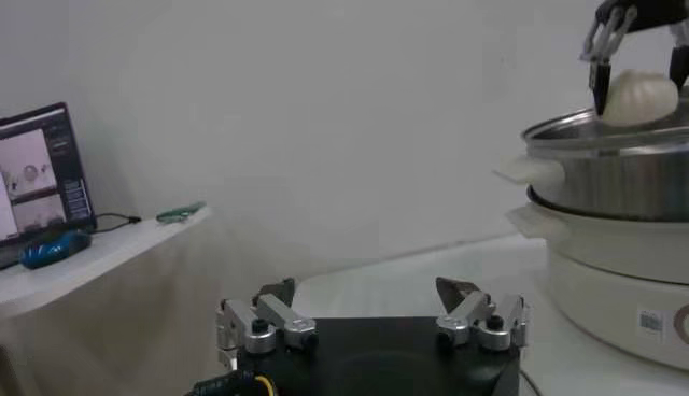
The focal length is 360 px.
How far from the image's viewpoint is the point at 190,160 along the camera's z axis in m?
0.746

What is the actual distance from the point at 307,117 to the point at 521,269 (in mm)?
465

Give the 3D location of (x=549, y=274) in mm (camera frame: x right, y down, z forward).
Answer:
(248, 86, 427)

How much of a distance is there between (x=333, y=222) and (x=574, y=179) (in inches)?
18.74

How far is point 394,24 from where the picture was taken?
641 mm

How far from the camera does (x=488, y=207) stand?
691 millimetres

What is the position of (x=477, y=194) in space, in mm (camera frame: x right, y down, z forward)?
(258, -19, 689)

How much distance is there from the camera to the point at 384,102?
2.207ft

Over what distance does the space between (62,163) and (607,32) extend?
88.7cm

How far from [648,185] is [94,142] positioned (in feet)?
3.052

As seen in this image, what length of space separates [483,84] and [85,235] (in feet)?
2.278

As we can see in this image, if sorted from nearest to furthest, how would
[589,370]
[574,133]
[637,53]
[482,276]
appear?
[589,370]
[574,133]
[482,276]
[637,53]

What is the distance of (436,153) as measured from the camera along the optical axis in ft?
2.236

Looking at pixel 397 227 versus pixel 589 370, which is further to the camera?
pixel 397 227

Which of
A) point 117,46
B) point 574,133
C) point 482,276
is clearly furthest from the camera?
point 117,46

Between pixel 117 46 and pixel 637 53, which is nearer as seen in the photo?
pixel 637 53

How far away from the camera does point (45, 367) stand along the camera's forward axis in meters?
0.909

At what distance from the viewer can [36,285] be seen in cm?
35.7

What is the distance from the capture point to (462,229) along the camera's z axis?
70.7 cm

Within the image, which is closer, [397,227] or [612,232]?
[612,232]

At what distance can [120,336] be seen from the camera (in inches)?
33.87

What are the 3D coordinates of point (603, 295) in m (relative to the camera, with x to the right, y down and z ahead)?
(0.248, 0.088, 0.337)

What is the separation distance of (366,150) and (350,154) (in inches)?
1.30
